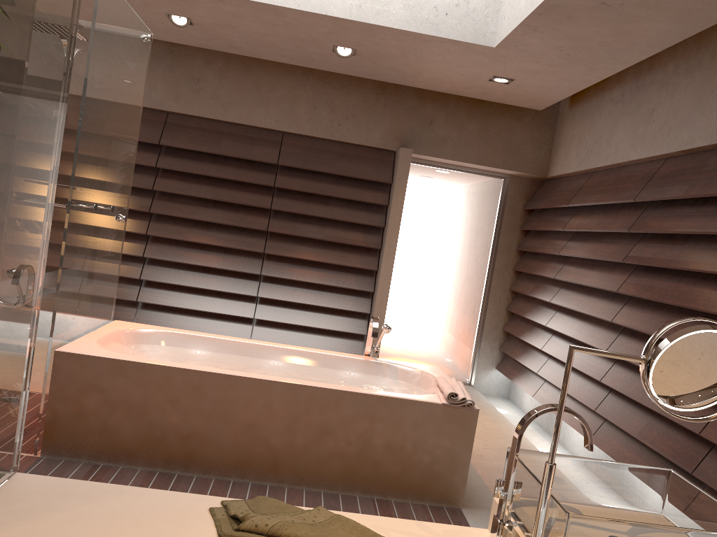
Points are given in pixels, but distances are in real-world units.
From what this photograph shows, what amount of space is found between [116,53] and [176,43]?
7.42ft

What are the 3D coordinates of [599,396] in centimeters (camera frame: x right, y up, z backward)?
(152, -81, -392)

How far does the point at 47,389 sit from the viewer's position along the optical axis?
112 inches

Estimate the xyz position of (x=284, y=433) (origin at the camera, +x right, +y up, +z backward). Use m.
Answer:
(-0.35, -0.78, -2.94)

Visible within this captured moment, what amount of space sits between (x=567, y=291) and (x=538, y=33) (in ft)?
6.57

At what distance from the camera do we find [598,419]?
394 centimetres

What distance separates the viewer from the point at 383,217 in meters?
5.36

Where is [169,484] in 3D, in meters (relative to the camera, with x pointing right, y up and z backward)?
(-0.85, -0.97, -2.78)

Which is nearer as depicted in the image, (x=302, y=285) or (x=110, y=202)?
(x=110, y=202)

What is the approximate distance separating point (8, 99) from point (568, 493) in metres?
1.42

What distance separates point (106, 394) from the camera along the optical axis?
9.37 feet

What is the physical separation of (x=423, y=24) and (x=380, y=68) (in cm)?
96

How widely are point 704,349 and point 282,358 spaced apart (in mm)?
2863

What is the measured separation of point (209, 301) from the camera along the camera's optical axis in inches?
208

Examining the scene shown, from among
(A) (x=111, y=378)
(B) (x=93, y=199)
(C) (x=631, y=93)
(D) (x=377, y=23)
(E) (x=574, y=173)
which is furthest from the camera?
(E) (x=574, y=173)

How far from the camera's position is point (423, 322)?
5.77 m

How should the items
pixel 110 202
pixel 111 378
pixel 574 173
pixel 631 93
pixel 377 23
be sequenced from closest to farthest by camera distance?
pixel 111 378, pixel 110 202, pixel 377 23, pixel 631 93, pixel 574 173

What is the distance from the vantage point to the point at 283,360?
3704mm

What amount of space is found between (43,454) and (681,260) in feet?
10.8

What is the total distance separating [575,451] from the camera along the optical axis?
14.4 feet

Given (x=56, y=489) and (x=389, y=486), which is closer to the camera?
(x=56, y=489)

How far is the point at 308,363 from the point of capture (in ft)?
12.2

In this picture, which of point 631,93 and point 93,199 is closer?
point 93,199
